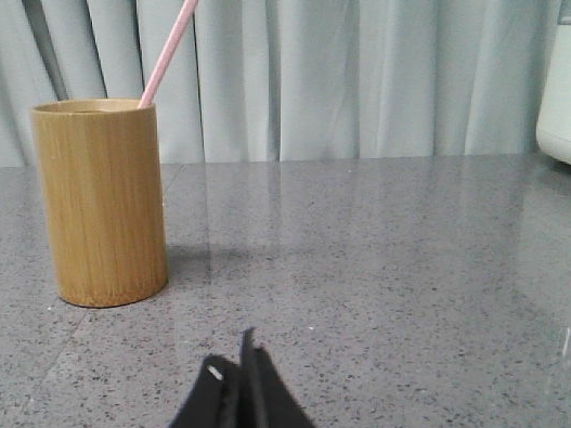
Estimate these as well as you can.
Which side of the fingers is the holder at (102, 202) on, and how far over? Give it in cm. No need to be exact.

My estimate is 8 centimeters left.

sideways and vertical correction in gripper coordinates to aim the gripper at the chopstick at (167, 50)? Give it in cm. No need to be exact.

Shift 4 centimeters left and 7 centimeters up.

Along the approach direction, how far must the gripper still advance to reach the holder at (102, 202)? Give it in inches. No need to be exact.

Around 9 inches to go.

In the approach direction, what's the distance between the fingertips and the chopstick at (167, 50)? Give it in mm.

Close to 263 millimeters.

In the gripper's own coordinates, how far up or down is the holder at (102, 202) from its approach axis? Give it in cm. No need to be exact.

The gripper should go 2 centimeters down.

